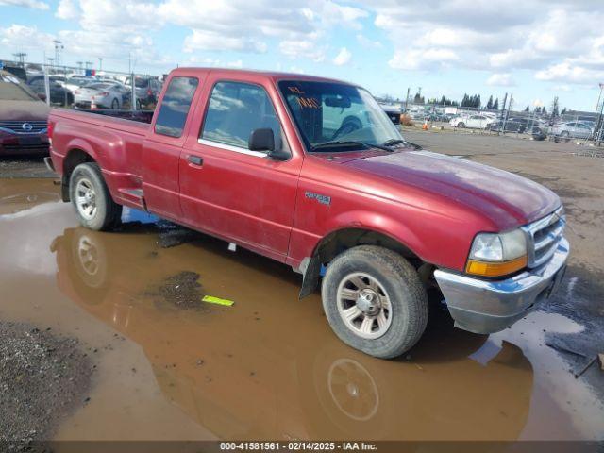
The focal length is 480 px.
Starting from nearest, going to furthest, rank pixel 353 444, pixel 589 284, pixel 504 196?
pixel 353 444
pixel 504 196
pixel 589 284

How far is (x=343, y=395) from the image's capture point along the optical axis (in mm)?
3188

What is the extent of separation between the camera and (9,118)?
9273 mm

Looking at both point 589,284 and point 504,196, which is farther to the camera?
point 589,284

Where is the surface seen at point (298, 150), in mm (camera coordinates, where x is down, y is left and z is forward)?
(-607, 26, 3842)

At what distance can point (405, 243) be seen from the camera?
10.7ft

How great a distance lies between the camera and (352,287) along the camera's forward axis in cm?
372

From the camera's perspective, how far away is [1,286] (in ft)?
14.3

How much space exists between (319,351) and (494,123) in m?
38.6

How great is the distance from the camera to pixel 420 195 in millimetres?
3242

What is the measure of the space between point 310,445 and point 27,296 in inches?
115

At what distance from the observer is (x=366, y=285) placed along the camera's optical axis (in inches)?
142

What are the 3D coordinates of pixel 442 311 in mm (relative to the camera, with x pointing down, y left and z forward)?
(810, -1329, 4559)

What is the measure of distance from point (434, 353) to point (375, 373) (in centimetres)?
63

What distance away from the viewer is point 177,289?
4.54 metres

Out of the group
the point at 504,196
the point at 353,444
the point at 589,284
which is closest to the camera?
the point at 353,444

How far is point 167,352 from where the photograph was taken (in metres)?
3.51

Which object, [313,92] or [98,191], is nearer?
[313,92]

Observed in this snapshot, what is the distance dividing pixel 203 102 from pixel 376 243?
2168 millimetres

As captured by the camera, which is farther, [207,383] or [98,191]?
[98,191]

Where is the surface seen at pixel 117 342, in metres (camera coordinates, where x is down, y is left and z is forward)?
(0.87, 1.39, 3.61)

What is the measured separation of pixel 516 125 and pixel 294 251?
124 ft

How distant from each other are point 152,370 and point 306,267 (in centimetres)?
136
